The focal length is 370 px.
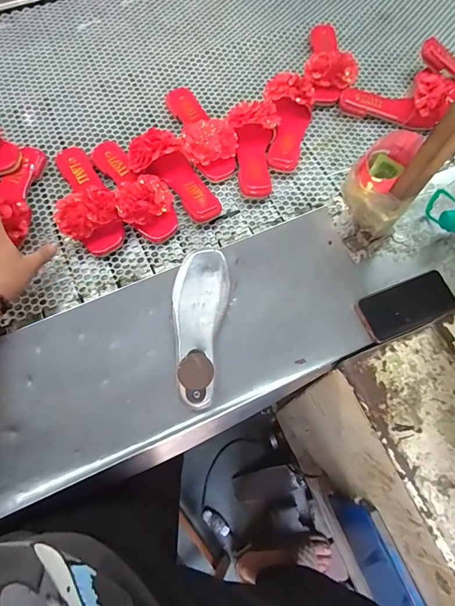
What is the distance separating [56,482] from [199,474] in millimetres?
763

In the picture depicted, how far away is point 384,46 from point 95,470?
1.11 metres

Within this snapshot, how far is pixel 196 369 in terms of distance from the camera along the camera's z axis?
0.47m

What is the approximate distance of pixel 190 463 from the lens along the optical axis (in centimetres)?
119.8

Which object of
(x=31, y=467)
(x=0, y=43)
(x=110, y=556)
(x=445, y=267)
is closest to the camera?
(x=110, y=556)

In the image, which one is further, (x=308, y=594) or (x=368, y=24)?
(x=368, y=24)

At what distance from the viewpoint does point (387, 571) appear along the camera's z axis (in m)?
1.02

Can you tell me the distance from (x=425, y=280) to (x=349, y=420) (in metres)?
0.26

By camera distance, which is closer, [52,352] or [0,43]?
[52,352]

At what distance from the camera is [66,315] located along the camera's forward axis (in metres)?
0.56

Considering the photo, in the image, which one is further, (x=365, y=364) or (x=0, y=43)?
(x=0, y=43)

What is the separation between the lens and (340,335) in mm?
587

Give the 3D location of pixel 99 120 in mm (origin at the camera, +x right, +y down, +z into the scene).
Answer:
(-341, -487, 990)

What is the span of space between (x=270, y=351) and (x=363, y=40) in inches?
33.40

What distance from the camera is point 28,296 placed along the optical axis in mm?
630

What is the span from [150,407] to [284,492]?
760 millimetres

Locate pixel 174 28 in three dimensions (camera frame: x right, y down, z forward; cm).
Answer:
(-13.6, -71.0, 95.8)

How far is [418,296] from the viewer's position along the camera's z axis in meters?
0.60

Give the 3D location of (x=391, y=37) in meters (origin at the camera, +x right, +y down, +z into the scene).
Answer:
(0.410, -0.663, 0.925)

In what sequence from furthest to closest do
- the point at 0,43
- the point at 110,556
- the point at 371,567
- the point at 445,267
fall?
the point at 371,567, the point at 0,43, the point at 445,267, the point at 110,556

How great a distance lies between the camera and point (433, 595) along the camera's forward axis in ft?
1.77

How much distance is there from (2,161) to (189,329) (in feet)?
1.57

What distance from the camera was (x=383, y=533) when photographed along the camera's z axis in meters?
0.63
